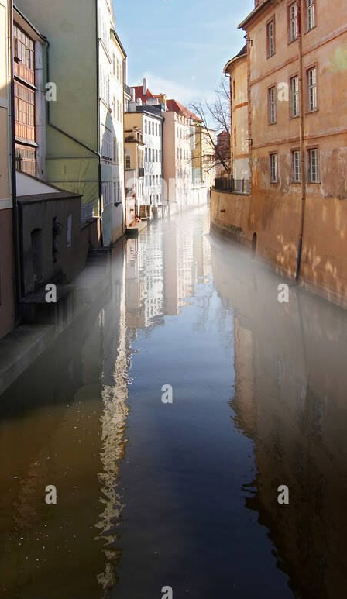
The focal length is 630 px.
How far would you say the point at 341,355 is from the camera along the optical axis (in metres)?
14.0

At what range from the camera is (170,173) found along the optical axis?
67341mm

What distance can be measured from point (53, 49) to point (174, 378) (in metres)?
19.0

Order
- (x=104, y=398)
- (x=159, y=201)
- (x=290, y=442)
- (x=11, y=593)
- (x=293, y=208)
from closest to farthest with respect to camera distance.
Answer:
(x=11, y=593) < (x=290, y=442) < (x=104, y=398) < (x=293, y=208) < (x=159, y=201)

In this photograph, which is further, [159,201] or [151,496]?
[159,201]

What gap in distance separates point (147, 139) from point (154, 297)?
131 ft

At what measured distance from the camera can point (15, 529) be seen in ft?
23.4

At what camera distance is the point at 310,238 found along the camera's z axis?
69.1 feet

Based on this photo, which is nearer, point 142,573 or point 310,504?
point 142,573

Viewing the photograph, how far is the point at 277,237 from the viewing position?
25.2 metres

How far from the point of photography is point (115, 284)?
23.2 m

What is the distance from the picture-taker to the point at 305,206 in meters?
21.8

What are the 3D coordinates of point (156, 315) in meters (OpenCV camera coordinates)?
(-0.48, 0.43, 18.28)

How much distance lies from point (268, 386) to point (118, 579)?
21.3 ft

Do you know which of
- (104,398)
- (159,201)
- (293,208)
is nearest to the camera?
(104,398)

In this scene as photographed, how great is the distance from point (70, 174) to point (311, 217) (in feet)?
35.9

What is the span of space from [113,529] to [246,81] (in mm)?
29093

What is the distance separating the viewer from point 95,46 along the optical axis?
85.3 ft

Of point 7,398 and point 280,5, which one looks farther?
point 280,5

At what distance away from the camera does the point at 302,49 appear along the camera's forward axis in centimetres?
2157

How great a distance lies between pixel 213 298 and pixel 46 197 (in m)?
6.62

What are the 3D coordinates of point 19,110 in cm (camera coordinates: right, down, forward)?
(-551, -676, 2202)

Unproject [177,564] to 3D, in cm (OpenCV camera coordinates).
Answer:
(4, 257, 654)
